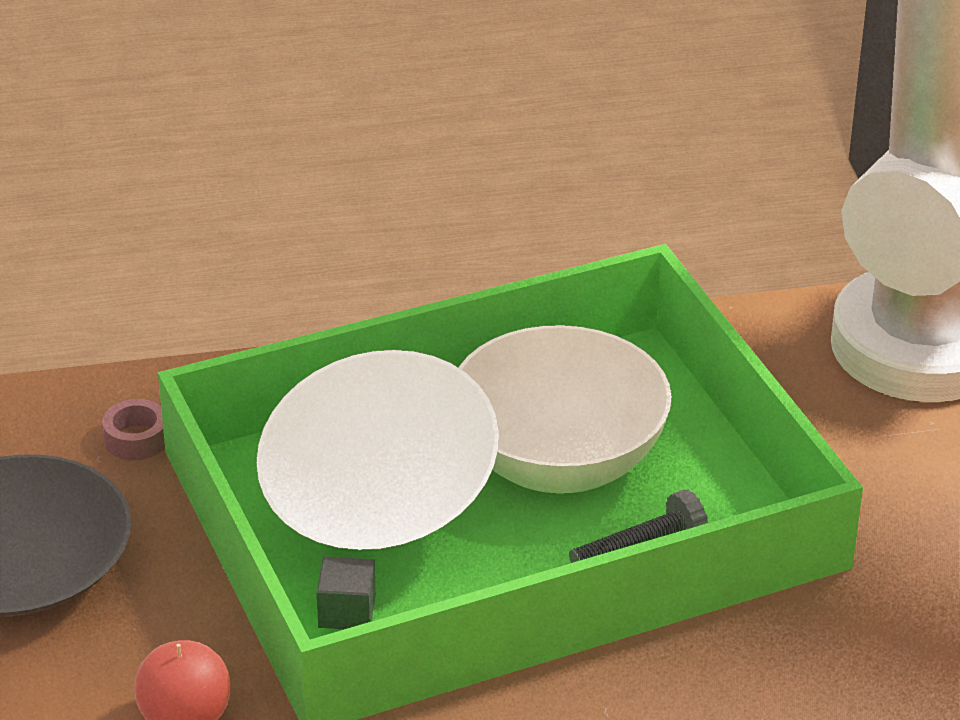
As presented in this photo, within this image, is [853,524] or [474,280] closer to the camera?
[853,524]

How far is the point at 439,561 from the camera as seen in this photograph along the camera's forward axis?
69.09 inches

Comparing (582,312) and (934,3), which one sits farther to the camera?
(582,312)

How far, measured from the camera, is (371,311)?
3388mm

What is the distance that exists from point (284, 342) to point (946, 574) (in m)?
0.495

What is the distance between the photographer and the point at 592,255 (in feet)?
11.442

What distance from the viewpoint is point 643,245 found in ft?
11.503

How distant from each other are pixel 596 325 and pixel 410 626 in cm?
39.9

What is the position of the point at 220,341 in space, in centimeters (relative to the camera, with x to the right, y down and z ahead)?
(-34.0, -2.4, 333.7)

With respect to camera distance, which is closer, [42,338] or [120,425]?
[120,425]

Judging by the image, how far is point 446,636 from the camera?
1.631 meters

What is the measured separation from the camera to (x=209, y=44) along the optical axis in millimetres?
3910

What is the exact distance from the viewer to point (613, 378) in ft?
6.107

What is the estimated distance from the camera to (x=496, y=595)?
5.336ft

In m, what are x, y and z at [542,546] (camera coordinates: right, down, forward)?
(0.043, 0.130, 1.767)

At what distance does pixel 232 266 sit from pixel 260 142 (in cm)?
30.2

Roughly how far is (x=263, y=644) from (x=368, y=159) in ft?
6.676
